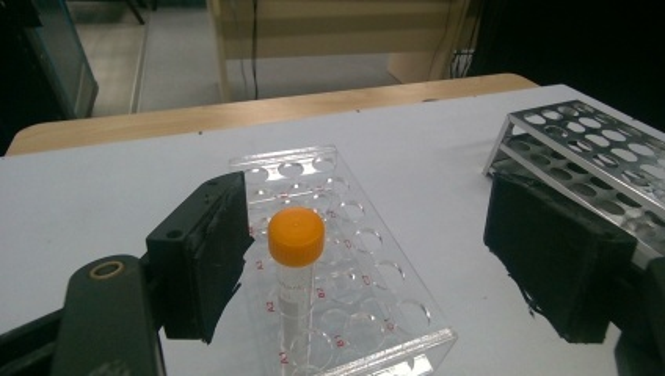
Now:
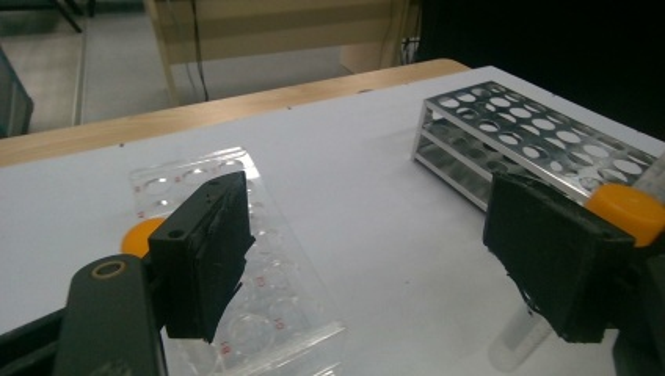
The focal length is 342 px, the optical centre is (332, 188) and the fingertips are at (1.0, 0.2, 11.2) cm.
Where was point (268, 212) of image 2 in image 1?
[365, 211]
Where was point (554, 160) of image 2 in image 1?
[657, 189]
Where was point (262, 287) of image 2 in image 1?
[368, 286]
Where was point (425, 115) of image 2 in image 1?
[507, 129]
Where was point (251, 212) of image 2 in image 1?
[335, 211]
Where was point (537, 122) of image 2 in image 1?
[634, 147]
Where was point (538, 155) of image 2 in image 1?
[639, 182]
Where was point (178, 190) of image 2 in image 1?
[274, 181]
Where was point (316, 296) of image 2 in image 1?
[422, 301]
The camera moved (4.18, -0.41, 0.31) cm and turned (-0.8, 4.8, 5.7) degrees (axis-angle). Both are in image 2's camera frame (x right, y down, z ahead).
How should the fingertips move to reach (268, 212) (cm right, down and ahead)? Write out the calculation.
In image 1: (365, 211)
Lens distortion: small
Corrected for the turn = (365, 211) rotated by (0.8, -4.8, -5.7) degrees = (338, 204)
Shift in x = 338 - 268 = 70 px
Pixels from centre = 338 - 332 = 6 px
Depth = (focal length * move right - pixels from centre * move ahead) / shift = (342 * 4.18 - 6 * 0.31) / 70 = (1429.56 - 1.86) / 70 = 1427.7 / 70 = 20.4 cm
Right of the camera = (x - centre x) * depth / focal length = (268 - 332) * 20.4 / 342 = -3.8 cm
Down from the camera = (y - centre y) * depth / focal length = (212 - 188) * 20.4 / 342 = 1.4 cm
Offset = (right, down, depth) - fingertips = (-3.8, 1.4, 20.4) - (1.0, 0.2, 11.2) = (-4.8, 1.2, 9.2) cm
Between the fingers? no
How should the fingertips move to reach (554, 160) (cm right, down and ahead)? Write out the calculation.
In image 1: (657, 189)
Lens distortion: small
Corrected for the turn = (657, 189) rotated by (0.8, -4.8, -5.7) degrees = (605, 156)
Shift in x = 605 - 554 = 51 px
Pixels from centre = 605 - 332 = 273 px
Depth = (focal length * move right - pixels from centre * move ahead) / shift = (342 * 4.18 - 273 * 0.31) / 51 = (1429.56 - 84.63) / 51 = 1344.93 / 51 = 26.4 cm
Right of the camera ≈ 17.3 cm
Down from the camera ≈ -2.2 cm
Offset = (right, down, depth) - fingertips = (17.3, -2.2, 26.4) - (1.0, 0.2, 11.2) = (16.3, -2.4, 15.2) cm
Between the fingers? no
